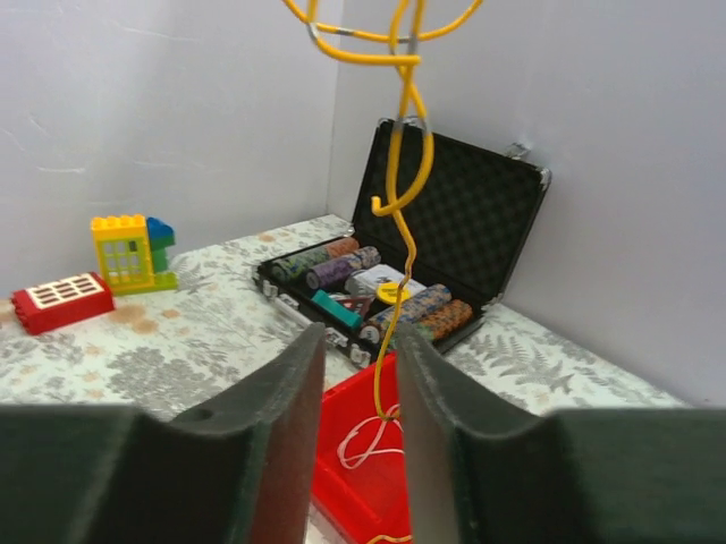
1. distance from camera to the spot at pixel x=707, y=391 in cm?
56.4
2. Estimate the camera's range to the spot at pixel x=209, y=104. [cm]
71.4
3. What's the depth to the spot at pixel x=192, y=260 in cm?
73.3
